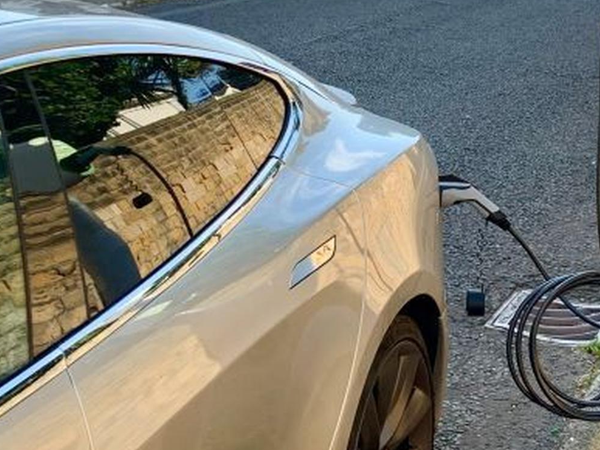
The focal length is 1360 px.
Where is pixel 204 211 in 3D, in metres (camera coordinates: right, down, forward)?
(-0.19, -0.03, 2.75)

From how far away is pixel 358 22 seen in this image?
14.3 metres

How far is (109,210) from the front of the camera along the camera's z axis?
2.51m

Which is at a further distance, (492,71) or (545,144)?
(492,71)

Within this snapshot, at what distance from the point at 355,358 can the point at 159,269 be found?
68cm

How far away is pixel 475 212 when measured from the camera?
7277mm

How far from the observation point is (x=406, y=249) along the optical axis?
3.44m

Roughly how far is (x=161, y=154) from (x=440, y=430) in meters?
2.32

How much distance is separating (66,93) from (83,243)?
0.33 metres

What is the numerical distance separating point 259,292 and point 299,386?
0.23 meters

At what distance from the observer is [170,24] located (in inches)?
121

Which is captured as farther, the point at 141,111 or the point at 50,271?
the point at 141,111

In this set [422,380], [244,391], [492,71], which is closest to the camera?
[244,391]

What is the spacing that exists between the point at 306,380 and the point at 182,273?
429mm

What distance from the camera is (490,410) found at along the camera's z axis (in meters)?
4.92

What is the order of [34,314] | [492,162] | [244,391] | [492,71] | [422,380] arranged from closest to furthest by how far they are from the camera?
[34,314], [244,391], [422,380], [492,162], [492,71]

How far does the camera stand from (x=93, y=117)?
260 centimetres

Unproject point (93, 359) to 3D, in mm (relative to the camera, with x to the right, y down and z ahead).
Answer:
(-343, 221, 2279)

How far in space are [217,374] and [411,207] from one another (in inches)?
45.1

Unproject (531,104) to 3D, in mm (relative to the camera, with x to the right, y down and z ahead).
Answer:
(1732, -904, 10108)

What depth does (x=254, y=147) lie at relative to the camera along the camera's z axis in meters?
3.06

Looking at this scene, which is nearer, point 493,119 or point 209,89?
point 209,89

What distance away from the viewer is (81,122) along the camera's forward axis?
2.56 m
